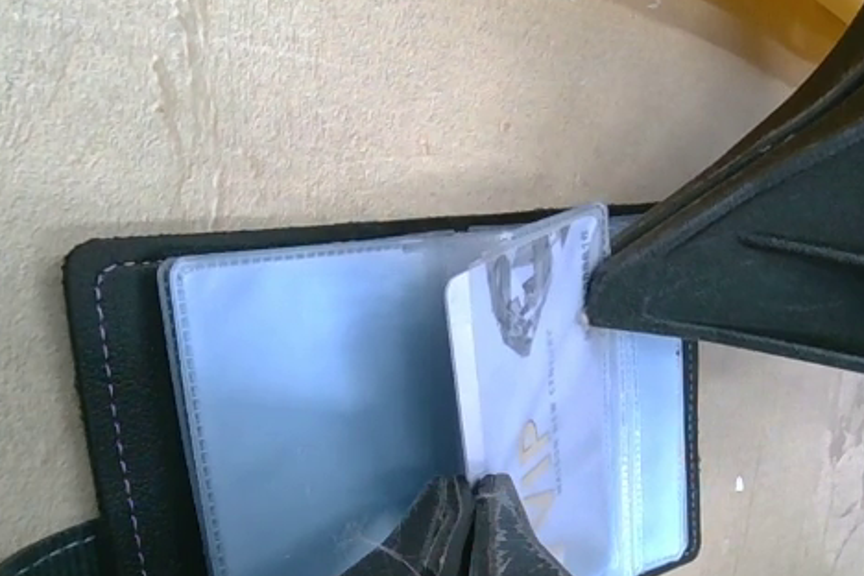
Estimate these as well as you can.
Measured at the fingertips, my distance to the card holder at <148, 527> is 56 millimeters.
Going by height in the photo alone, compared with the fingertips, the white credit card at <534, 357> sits higher.
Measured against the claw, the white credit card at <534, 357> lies right.
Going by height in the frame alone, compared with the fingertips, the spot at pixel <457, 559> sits lower.
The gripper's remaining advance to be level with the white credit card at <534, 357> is 26 millimeters.
